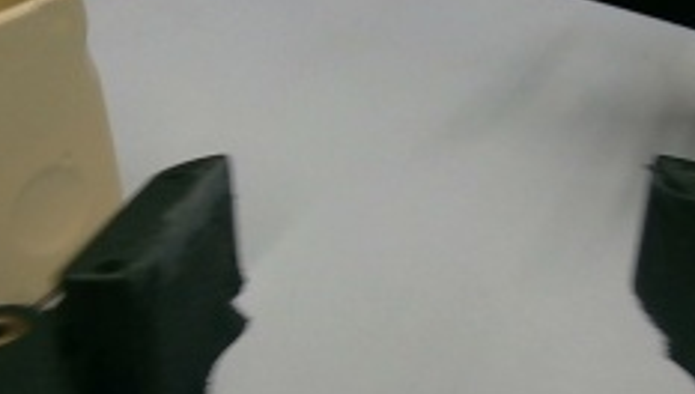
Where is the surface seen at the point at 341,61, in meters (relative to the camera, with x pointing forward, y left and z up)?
(0.420, 0.003, 0.086)

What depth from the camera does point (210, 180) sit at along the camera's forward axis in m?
0.10

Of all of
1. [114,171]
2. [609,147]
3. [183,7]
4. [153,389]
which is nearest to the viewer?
[153,389]

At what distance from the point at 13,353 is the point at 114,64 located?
0.35 m

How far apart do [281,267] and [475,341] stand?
87 mm

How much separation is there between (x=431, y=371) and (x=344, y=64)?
0.767 feet

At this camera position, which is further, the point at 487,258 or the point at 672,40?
the point at 672,40

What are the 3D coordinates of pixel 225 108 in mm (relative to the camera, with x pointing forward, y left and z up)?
(369, 67, 49)

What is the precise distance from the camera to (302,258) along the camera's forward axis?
0.28 metres

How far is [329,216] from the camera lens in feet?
1.00

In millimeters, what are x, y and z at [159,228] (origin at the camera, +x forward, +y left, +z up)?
(87, 24, -4)

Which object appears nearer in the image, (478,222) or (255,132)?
(478,222)

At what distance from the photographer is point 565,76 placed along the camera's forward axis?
16.64 inches

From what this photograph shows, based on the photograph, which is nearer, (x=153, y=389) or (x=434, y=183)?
(x=153, y=389)

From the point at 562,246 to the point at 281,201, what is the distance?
0.439 feet

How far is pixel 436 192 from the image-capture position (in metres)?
0.32

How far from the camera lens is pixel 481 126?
0.37 m

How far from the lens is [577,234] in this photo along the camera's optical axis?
0.30 meters

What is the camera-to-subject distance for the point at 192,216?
92mm

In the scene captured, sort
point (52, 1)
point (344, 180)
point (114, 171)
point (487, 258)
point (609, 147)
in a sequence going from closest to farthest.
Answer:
point (52, 1)
point (114, 171)
point (487, 258)
point (344, 180)
point (609, 147)

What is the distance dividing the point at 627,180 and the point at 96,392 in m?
0.32

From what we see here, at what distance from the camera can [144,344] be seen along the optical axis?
3.10 inches

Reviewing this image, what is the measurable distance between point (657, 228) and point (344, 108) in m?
0.29
